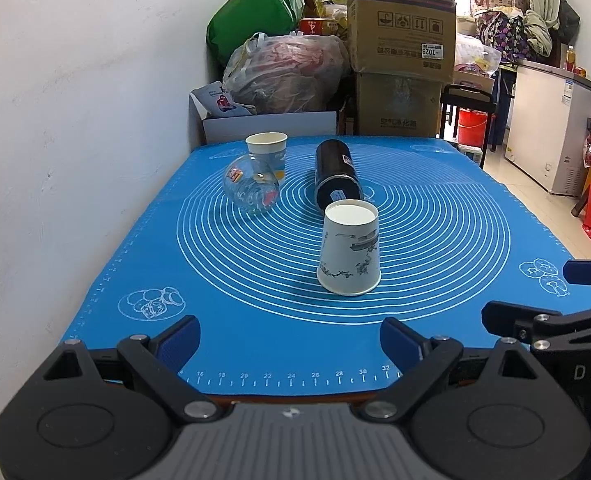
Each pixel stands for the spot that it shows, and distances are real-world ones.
- What is the Euclidean distance between the point at column 506, row 158 and the point at column 364, row 205?
- approximately 2.46 metres
- How far away from the viewer does the point at column 420, row 74 sit?
- approximately 0.64 metres
- how far apart the point at column 265, row 240 and the point at column 428, row 135
- approximately 0.67 metres
- depth of the point at column 506, row 158 relative to the point at column 297, row 416, how much more
- approximately 1.94 metres
- From where this photo was taken, how far away is the point at column 364, row 205?
- approximately 0.30 metres
- Which of the point at column 265, row 240 and the point at column 428, row 135 is the camera farther from?
- the point at column 428, row 135
- How much distance separates the camera from the point at column 141, row 118?
- approximately 0.49 metres
